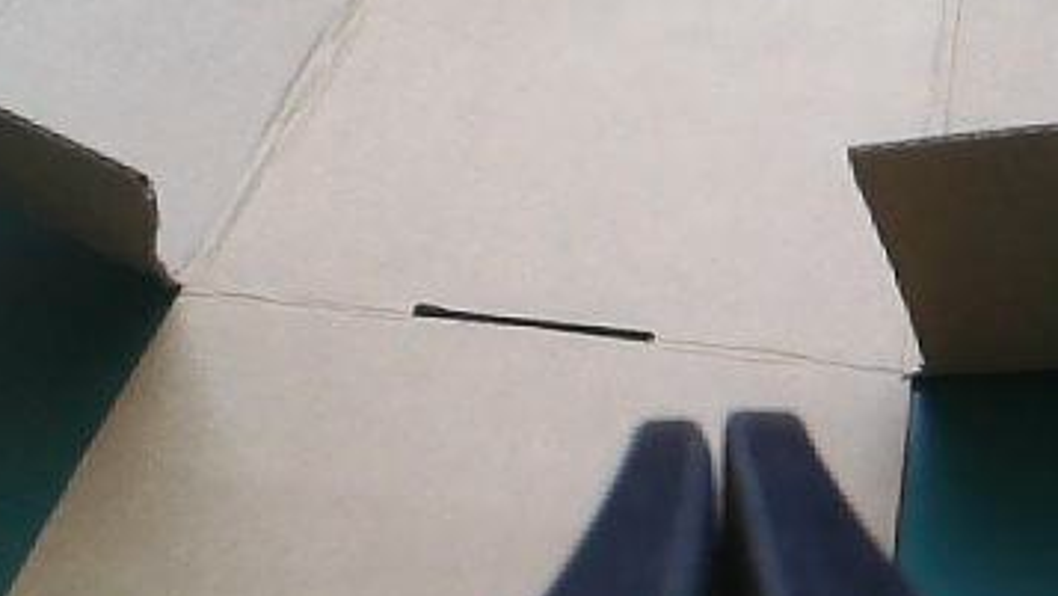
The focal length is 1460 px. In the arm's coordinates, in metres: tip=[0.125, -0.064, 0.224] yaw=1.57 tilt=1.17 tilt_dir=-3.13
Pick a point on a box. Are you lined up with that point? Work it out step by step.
Box: pixel (656, 34)
Where the gripper would land if lowered vertically: below the image
Offset right in the image ≈ -0.017 m
Offset up in the image ≈ 0.258 m
Image right, in the arm's axes = (cos(yaw), sin(yaw)) = (cos(1.57), sin(1.57)) = (0.001, 1.000)
Image up, in the arm's axes = (-sin(yaw), cos(yaw)) = (-1.000, 0.001)
Move = offset right * image right + offset up * image up = -0.017 * (0.001, 1.000) + 0.258 * (-1.000, 0.001) = (-0.258, -0.017) m
New position = tip + move = (0.125, -0.064) + (-0.258, -0.017) = (-0.133, -0.081) m
Length of the move = sqrt((-0.258)^2 + (-0.017)^2) = 0.259 m
Lined up (within 0.02 m)? 0.259 >= 0.02, so no
